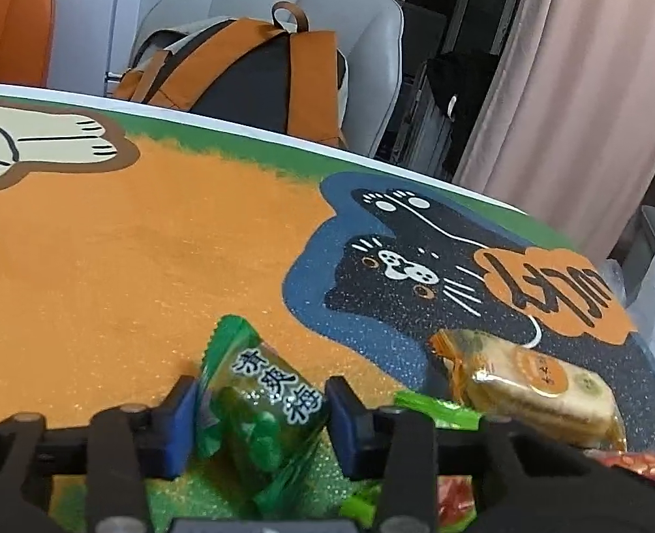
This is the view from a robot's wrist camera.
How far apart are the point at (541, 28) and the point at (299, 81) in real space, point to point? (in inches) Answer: 40.6
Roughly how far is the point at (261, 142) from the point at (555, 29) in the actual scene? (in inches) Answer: 51.8
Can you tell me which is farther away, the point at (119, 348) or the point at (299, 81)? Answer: point at (299, 81)
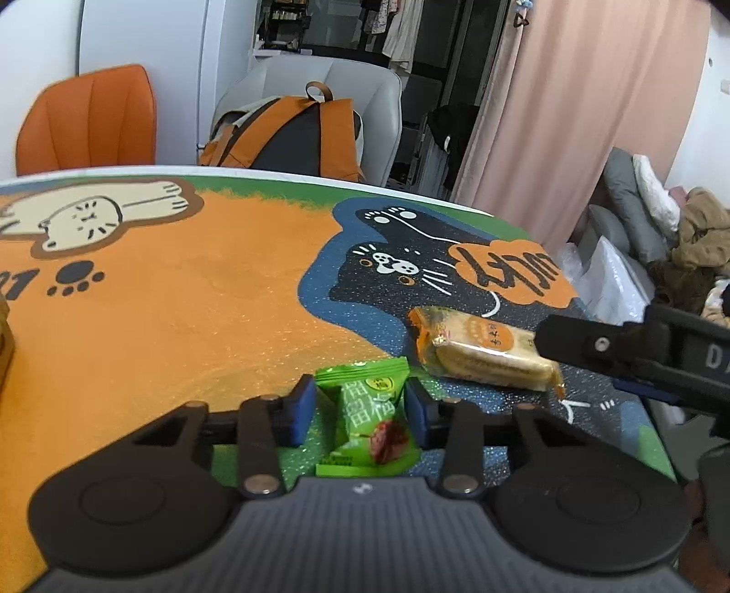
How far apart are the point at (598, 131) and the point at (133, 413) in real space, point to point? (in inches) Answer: 77.7
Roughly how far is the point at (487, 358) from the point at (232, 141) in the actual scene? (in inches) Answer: 25.6
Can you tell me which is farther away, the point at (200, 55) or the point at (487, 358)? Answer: point at (200, 55)
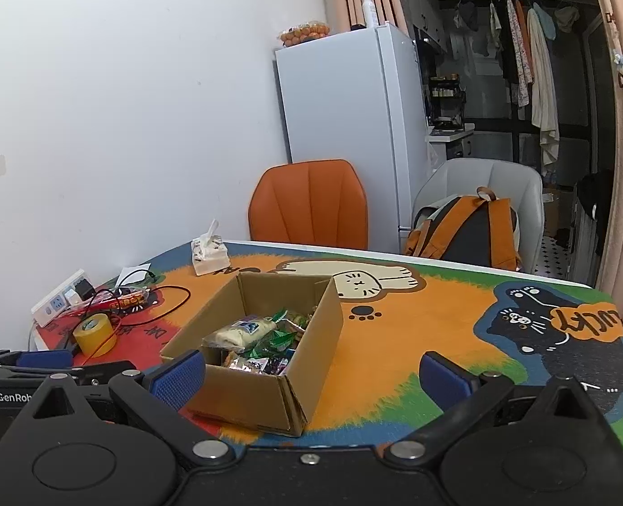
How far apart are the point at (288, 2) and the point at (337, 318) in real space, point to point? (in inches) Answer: 65.0
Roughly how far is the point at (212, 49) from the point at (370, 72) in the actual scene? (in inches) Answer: 23.8
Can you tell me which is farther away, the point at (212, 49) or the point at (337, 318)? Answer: point at (212, 49)
